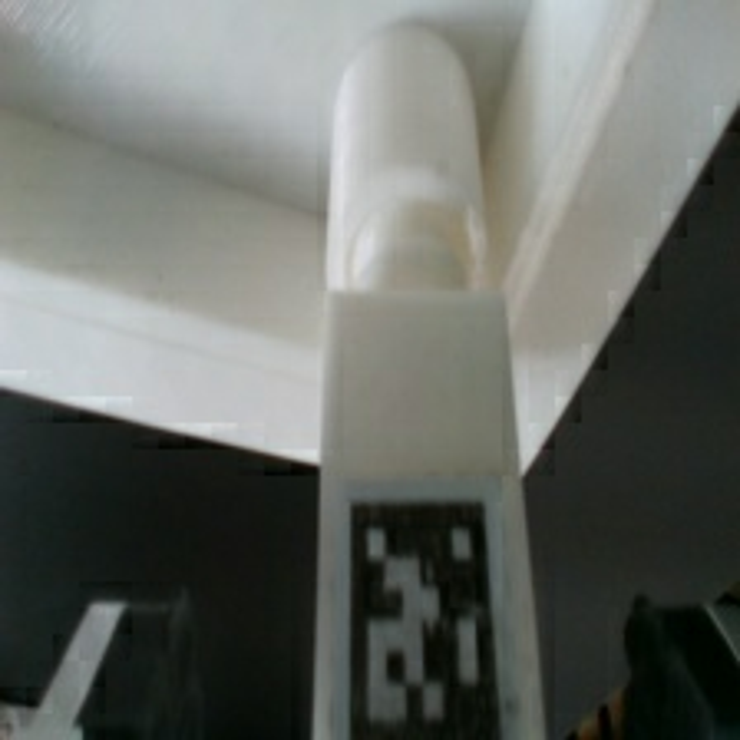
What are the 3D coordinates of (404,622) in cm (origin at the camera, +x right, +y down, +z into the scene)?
(0.4, 2.1, 7.4)

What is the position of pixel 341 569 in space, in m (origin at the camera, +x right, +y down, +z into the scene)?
(-0.005, 0.017, 0.076)

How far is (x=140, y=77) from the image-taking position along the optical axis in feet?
0.39

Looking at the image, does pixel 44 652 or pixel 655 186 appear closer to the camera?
pixel 655 186

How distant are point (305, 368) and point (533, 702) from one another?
0.237ft

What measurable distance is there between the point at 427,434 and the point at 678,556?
199 millimetres

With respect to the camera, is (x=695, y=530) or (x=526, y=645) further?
(x=695, y=530)

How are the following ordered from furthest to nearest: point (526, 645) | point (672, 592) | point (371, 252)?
point (672, 592) → point (371, 252) → point (526, 645)

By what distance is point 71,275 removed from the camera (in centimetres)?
11.3

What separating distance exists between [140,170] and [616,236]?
10.6 cm

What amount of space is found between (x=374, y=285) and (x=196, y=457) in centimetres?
12.3

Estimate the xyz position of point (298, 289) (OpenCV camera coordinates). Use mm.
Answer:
(-18, -10, 123)

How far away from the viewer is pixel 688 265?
14.9cm

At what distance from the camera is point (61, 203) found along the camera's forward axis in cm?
11.5

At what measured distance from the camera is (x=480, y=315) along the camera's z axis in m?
0.09

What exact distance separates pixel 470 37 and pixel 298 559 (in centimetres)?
15.7

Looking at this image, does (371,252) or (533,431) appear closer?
(371,252)

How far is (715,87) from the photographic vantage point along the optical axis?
90mm

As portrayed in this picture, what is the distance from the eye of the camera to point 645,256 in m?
0.11

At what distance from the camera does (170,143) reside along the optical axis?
0.418 feet

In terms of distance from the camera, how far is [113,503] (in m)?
0.21

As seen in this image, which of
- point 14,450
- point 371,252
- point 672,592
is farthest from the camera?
point 672,592
